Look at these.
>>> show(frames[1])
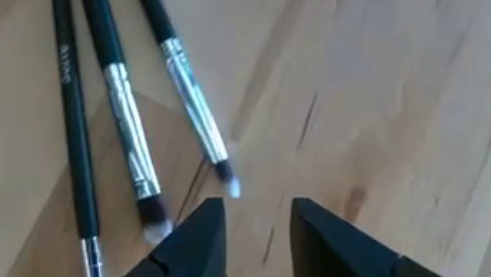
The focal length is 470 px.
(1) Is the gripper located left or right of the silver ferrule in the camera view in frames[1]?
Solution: Right
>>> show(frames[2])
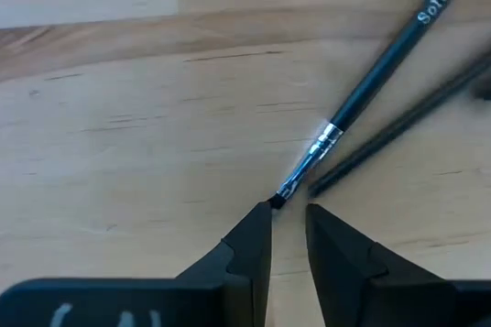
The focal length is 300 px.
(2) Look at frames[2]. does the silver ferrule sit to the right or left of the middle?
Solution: Right
